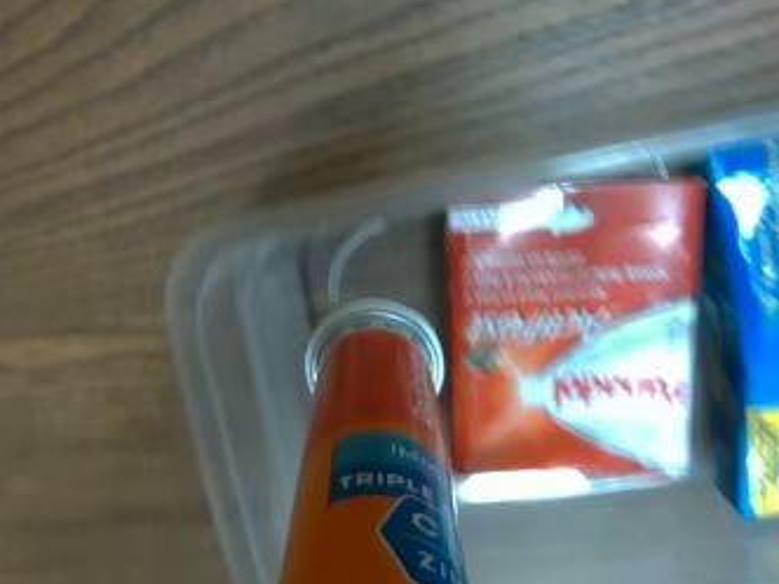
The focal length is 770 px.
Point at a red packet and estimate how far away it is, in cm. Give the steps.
Location: (573, 256)
Endpoints: (577, 184), (577, 467)
Span in the image = 467 − 184 = 283 px
Actual span ≈ 8.4 cm
Distance from the camera = focal length × actual span ÷ span in the image = 770 × 8.4 ÷ 283 = 22.9 cm
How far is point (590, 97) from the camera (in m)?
0.233
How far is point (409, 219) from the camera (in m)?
0.249
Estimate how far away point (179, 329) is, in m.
0.270
